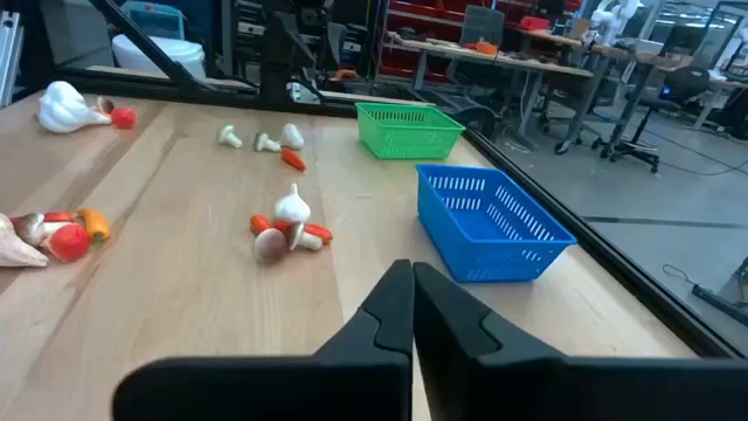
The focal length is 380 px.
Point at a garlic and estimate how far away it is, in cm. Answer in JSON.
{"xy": [292, 208], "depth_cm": 38.4}
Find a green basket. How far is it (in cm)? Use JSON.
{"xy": [406, 132], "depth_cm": 55.6}
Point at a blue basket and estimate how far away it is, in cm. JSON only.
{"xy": [512, 244], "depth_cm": 32.4}
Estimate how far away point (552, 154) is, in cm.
349.8
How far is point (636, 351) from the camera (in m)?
0.316
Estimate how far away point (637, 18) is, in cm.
337.0
